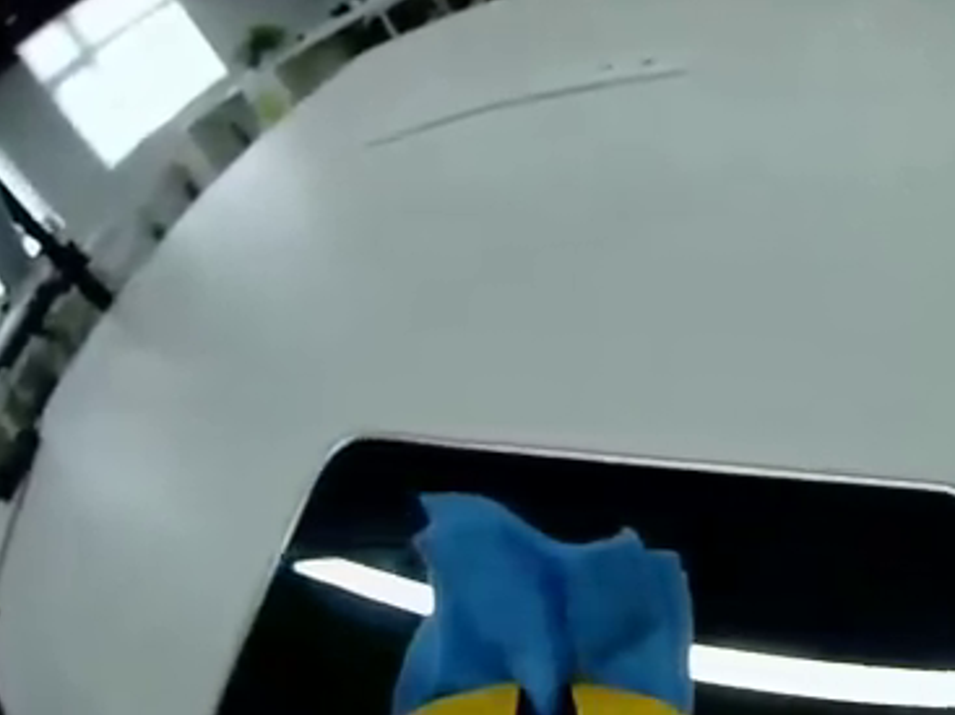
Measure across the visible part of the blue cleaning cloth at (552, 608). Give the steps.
True size ≈ 5.9 cm
Edge pixels: (435, 608), (688, 608)
Size in pixels = 688 − 435 = 253 px
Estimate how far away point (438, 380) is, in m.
0.220
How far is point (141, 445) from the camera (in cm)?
31.3
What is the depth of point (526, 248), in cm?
24.9
